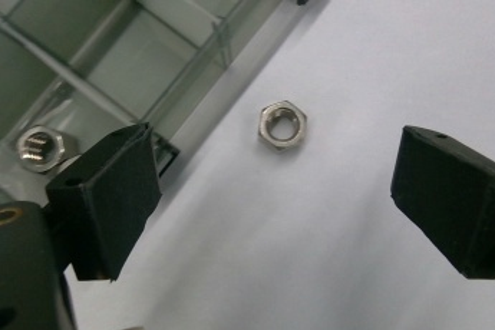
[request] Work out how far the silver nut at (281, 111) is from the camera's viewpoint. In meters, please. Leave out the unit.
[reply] 0.141
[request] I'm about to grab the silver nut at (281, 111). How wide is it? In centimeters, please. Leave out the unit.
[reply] 2.1
